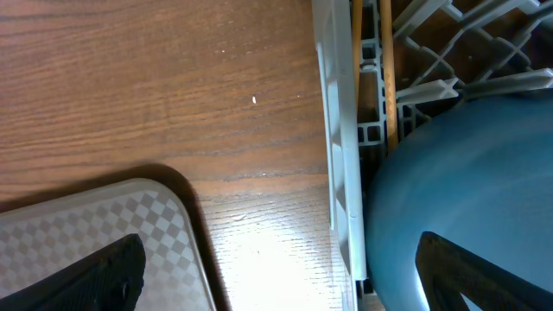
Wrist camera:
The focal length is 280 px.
How far is the brown serving tray at [85, 225] laterally from where the fingertips are, in millimetres? Return JSON. Positive means left.
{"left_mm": 199}

Should the hand be moved left or right to match up with the dark-blue bowl at [467, 173]? Return JSON.
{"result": "right"}

Please tell me the depth of the dark-blue bowl at [467, 173] as seen from the camera. (in millimetres) Return JSON.
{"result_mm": 148}

Forward gap along the tool axis between gripper tips and the brown serving tray at [85, 225], in millimetres? Return JSON.
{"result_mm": 162}

